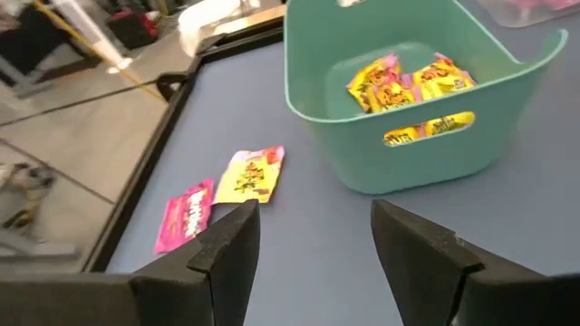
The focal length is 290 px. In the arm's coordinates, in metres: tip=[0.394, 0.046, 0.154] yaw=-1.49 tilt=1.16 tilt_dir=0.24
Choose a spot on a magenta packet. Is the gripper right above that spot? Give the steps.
Magenta packet: pixel (186, 215)
Where the gripper would land: below the picture
Error right in the picture ≈ -0.197 m
Error up in the picture ≈ 0.140 m
Picture right, in the arm's axes = (cos(yaw), sin(yaw)) = (cos(-1.49), sin(-1.49)) = (0.081, -0.997)
Picture up, in the arm's axes = (-sin(yaw), cos(yaw)) = (0.997, 0.081)
Move = error right × picture right + error up × picture up = -0.197 × (0.081, -0.997) + 0.140 × (0.997, 0.081) = (0.124, 0.208) m
New position = tip + move = (0.394, 0.046) + (0.124, 0.208) = (0.518, 0.254) m
Distance to move = √(0.124² + 0.208²) = 0.242 m
Lined up (within 0.02 m)? 0.242 ≥ 0.02, so no
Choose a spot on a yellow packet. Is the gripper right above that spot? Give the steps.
Yellow packet: pixel (252, 174)
Where the gripper would land: below the picture
Error right in the picture ≈ -0.110 m
Error up in the picture ≈ 0.173 m
Picture right, in the arm's axes = (cos(yaw), sin(yaw)) = (cos(-1.49), sin(-1.49)) = (0.081, -0.997)
Picture up, in the arm's axes = (-sin(yaw), cos(yaw)) = (0.997, 0.081)
Move = error right × picture right + error up × picture up = -0.110 × (0.081, -0.997) + 0.173 × (0.997, 0.081) = (0.164, 0.124) m
New position = tip + move = (0.394, 0.046) + (0.164, 0.124) = (0.558, 0.170) m
Distance to move = √(0.164² + 0.124²) = 0.206 m
Lined up (within 0.02 m)? 0.206 ≥ 0.02, so no
